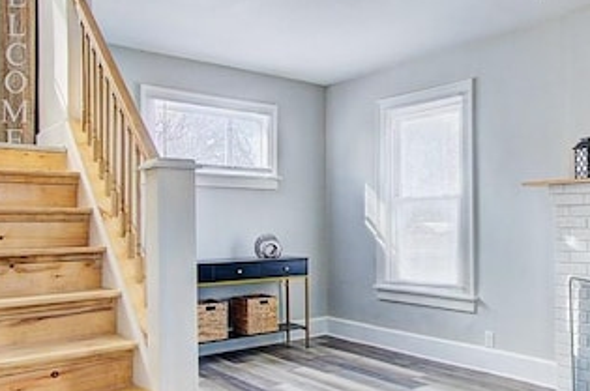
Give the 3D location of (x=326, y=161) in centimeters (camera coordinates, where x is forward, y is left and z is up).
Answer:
(576, -34, 33)

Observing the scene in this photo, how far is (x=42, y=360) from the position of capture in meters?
2.37

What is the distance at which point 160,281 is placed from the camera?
7.84 feet

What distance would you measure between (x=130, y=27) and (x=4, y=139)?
1205 mm

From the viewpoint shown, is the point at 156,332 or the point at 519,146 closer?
the point at 156,332

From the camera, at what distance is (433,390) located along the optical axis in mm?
3649

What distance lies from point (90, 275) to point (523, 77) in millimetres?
3002

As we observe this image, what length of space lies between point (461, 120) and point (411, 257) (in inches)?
48.5

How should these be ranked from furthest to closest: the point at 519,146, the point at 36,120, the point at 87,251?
the point at 36,120
the point at 519,146
the point at 87,251

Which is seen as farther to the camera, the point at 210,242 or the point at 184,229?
the point at 210,242

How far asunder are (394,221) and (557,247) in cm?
183

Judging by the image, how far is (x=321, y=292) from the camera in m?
5.68

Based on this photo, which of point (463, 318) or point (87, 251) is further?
point (463, 318)

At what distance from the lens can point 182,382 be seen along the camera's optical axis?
2.41m

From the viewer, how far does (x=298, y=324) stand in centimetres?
542

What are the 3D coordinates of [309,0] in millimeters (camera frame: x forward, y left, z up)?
(3703, -118, 1205)

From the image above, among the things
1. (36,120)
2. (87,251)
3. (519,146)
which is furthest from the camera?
(36,120)

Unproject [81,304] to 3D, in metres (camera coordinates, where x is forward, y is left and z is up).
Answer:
(2.71, 0.92, -0.49)

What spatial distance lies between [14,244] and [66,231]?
0.76 feet

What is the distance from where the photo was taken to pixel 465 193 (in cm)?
429

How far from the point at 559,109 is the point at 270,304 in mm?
2804

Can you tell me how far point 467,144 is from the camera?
4278 mm

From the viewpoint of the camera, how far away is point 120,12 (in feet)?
13.4
